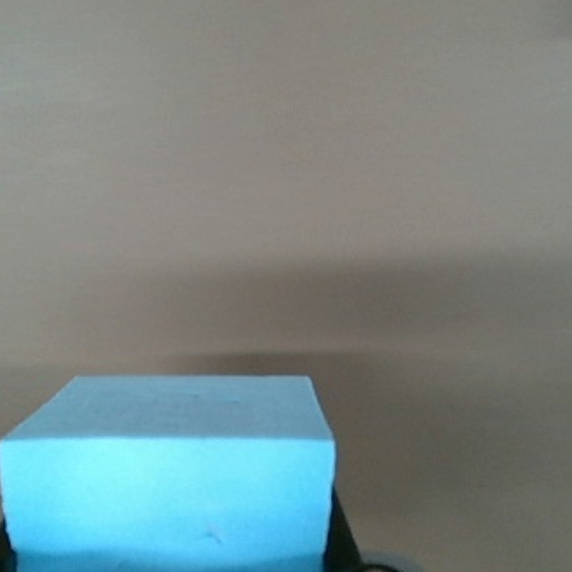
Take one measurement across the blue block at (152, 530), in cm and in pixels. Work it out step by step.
Physical span ≈ 5.9 cm
Edges: (9, 530), (326, 530)
Span in the image = 326 − 9 = 317 px
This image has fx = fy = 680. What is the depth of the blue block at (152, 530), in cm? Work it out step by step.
Distance = focal length × physical span ÷ span in the image = 680 × 5.9 ÷ 317 = 12.7 cm
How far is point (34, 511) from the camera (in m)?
0.123
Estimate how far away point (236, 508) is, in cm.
12.2
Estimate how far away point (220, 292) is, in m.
0.257
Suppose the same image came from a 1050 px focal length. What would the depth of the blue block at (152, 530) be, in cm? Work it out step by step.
Distance = focal length × physical span ÷ span in the image = 1050 × 5.9 ÷ 317 = 19.5 cm
